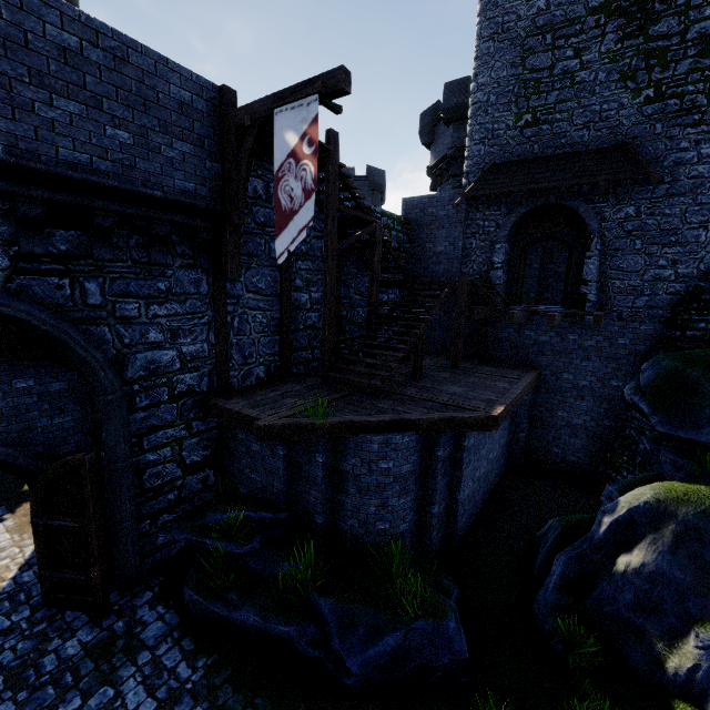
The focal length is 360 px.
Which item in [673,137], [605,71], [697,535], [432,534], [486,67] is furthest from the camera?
[486,67]

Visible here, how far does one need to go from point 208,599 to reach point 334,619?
2532mm

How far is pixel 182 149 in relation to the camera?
719cm

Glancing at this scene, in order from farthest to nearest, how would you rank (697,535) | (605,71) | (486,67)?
(486,67) → (605,71) → (697,535)

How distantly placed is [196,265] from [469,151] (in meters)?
12.3

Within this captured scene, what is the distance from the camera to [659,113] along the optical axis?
1117cm

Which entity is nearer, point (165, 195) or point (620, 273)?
point (165, 195)

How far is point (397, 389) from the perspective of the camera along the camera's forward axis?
32.8 ft

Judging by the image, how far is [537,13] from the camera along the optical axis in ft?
41.5

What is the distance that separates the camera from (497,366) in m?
13.9

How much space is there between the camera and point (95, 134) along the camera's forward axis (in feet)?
19.7

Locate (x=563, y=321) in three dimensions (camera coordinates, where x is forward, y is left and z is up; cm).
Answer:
(1288, -755, 123)

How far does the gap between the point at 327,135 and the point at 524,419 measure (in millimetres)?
11836

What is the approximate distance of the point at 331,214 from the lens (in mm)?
9055

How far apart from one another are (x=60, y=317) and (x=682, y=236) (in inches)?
654

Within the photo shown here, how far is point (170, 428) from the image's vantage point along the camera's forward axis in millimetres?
8266

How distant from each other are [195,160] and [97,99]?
1.80 metres

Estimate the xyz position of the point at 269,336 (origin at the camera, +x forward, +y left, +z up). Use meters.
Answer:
(10.30, 2.49, 0.53)

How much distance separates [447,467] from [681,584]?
4504 mm

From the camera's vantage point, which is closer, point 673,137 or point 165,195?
point 165,195

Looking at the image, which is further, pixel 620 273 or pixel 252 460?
pixel 620 273

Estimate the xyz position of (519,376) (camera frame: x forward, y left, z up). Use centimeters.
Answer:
(1233, -572, -75)

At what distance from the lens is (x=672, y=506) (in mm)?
6617
